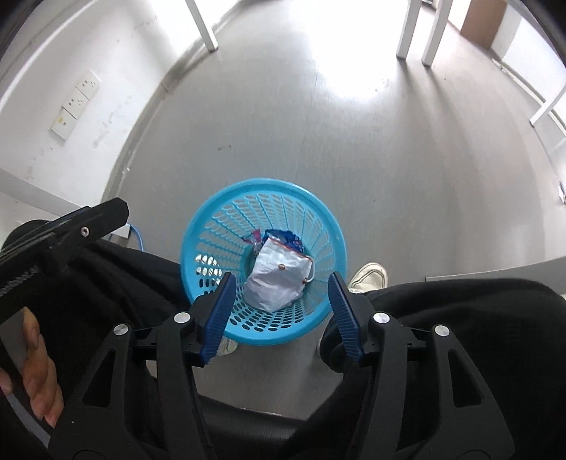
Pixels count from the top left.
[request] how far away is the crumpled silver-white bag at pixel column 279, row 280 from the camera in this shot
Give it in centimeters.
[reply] 42.7 centimeters
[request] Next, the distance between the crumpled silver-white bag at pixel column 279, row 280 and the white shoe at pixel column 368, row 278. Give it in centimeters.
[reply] 21.0 centimeters
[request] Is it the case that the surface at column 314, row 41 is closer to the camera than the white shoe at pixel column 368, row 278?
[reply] No
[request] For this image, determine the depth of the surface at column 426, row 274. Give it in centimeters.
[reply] 47.4 centimeters
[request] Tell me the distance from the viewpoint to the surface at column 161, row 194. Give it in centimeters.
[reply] 64.9 centimeters
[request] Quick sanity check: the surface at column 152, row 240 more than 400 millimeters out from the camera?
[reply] Yes
